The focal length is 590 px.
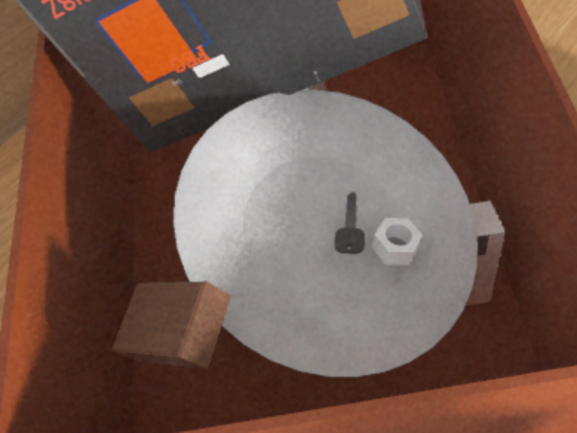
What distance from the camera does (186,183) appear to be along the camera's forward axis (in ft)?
1.131

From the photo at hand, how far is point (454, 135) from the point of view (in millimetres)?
528

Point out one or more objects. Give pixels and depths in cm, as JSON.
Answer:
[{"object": "key", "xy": [350, 230], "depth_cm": 35.8}, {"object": "box", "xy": [209, 2], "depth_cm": 34.5}, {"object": "block", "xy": [172, 324], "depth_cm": 28.8}, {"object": "nut", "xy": [401, 233], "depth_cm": 36.8}]

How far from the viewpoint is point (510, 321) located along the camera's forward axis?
1.396 feet

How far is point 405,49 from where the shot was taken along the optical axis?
0.594m

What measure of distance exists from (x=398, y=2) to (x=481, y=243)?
0.159 metres

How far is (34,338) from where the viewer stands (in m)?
0.299

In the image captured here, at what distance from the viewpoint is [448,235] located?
0.372 metres

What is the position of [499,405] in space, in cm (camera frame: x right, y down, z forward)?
(9.6, 8.6, 25.8)

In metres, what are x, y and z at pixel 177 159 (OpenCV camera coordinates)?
(-0.100, -0.051, 0.546)

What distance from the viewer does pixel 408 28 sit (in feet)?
1.144

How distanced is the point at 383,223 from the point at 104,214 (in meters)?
0.207

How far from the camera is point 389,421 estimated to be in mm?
256
